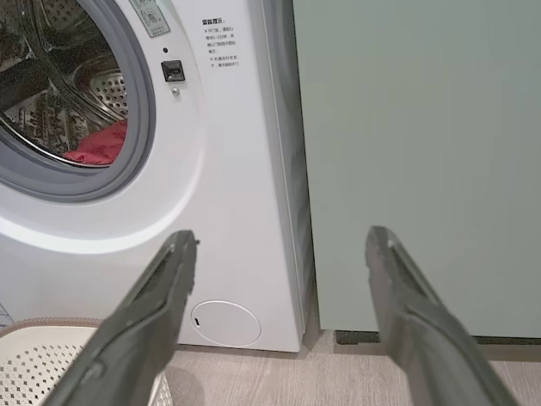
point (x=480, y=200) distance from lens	474 mm
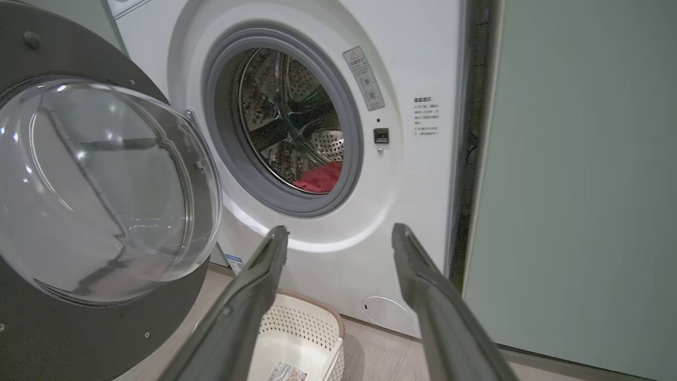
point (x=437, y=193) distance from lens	367 mm
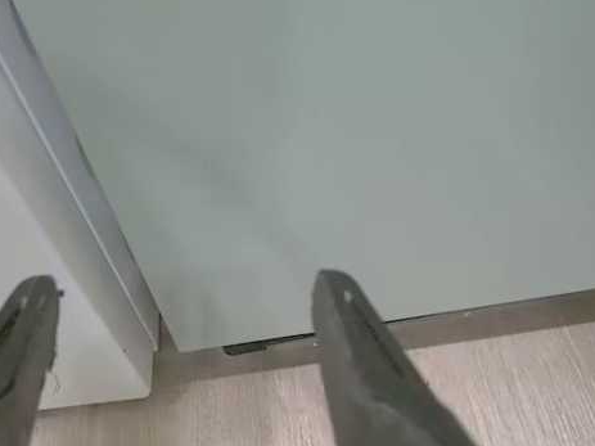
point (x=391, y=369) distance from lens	88 mm
